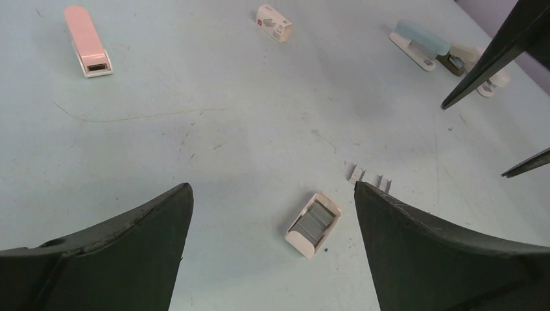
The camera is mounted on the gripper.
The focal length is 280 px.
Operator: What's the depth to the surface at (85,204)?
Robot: Around 9.0 inches.
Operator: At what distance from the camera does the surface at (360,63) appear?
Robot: Roughly 18.0 inches.
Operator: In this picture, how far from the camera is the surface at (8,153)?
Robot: It's roughly 9.2 inches from the lens.
